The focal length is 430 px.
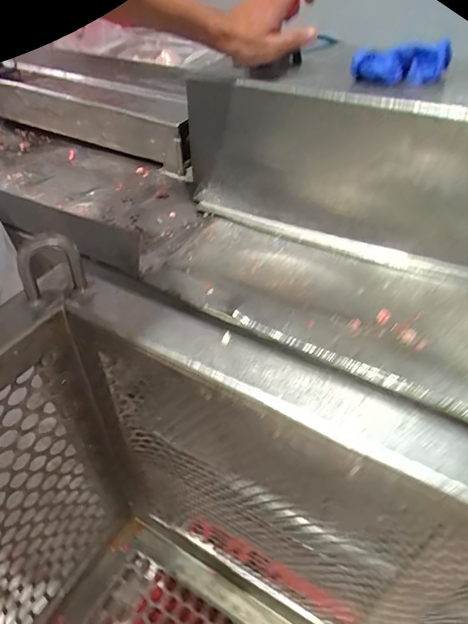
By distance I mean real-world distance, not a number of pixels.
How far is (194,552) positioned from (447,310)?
0.684 meters

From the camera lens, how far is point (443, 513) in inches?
15.33

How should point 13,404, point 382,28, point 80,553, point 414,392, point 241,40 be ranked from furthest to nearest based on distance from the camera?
point 80,553
point 382,28
point 241,40
point 13,404
point 414,392

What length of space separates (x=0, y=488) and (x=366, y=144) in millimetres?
678

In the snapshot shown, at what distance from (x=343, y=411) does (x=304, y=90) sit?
43.9cm

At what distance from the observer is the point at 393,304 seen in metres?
0.605

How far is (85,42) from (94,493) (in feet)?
4.819

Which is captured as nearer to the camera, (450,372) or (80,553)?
(450,372)

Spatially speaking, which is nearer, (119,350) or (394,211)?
(119,350)

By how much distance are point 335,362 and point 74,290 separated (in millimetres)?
332

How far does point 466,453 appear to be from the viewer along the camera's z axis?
14.71 inches

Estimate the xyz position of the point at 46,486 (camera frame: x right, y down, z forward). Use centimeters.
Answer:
(-28.0, 26.0, 64.0)

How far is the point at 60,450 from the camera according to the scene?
2.092 ft

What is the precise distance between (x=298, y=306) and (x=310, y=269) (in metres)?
0.087

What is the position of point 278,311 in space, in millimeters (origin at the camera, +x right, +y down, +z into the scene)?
(58, -1, 565)

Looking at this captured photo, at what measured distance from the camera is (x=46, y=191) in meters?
0.909

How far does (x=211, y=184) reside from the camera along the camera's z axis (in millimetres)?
737

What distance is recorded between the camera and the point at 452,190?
0.559 meters

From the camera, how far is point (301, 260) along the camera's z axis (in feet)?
2.142

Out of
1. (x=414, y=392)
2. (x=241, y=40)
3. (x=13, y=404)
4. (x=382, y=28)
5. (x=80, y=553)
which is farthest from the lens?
(x=80, y=553)

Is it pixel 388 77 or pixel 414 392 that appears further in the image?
pixel 388 77

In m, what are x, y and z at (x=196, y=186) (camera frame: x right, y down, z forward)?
(-0.067, -0.225, 0.770)

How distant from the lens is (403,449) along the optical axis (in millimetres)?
380
